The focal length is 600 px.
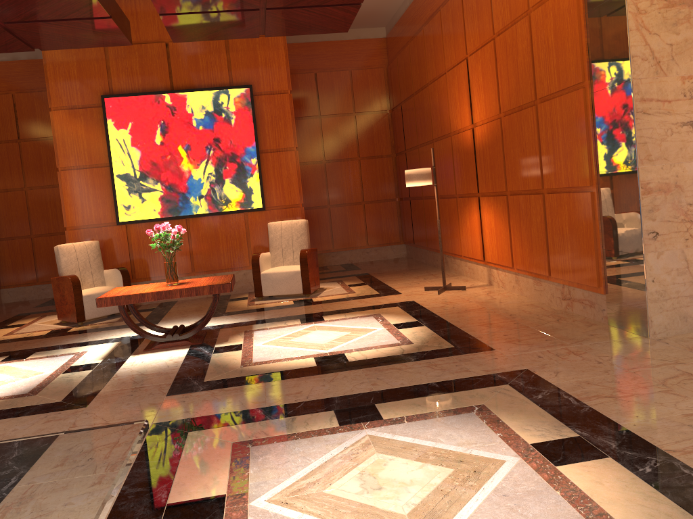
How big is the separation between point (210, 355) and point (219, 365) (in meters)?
0.40

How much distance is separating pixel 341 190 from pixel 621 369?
24.8ft

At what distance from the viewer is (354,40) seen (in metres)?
10.7

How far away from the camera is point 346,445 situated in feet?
9.46

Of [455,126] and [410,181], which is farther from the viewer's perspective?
[455,126]

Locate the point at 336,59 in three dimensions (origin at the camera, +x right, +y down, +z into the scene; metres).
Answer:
(-0.19, -3.13, 10.67)

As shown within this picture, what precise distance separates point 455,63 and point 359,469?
580 cm

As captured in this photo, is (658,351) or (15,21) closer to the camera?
(658,351)

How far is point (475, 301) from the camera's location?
6.17 meters

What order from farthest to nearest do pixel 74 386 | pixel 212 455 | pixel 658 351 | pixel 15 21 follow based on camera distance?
pixel 15 21 > pixel 74 386 > pixel 658 351 > pixel 212 455

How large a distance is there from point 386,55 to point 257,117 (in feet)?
11.6

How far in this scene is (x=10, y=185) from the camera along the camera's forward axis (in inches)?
392

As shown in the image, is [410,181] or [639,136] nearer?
[639,136]

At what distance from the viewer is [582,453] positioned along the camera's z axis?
2.56 metres

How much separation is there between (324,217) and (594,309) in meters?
6.42

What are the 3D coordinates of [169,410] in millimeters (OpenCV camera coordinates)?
(-1082, 1071, 3665)

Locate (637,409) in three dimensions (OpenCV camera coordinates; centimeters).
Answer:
(145, 86, 297)

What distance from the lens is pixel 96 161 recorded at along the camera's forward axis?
8.06 m

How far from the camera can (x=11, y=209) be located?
32.7 feet

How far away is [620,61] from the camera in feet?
13.7

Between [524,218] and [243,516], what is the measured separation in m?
4.31

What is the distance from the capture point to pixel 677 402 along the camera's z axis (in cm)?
301

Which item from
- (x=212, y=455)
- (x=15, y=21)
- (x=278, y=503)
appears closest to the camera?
(x=278, y=503)
